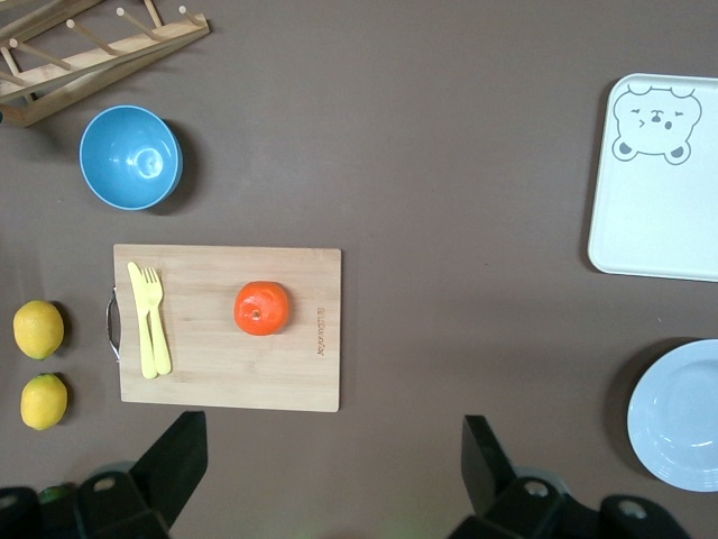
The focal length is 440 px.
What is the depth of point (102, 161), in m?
0.586
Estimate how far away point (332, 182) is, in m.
0.612
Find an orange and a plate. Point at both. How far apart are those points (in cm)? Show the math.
Orange: pixel (263, 300), depth ≈ 57.0 cm
Plate: pixel (674, 401), depth ≈ 61.4 cm
Difference across the image ≈ 59.4 cm
Depth difference = 61.4 − 57.0 = 4.4 cm
Distance = √(difference across the image² + depth difference²) = √(59.4² + 4.4²) = 59.6 cm
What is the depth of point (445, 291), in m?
0.623
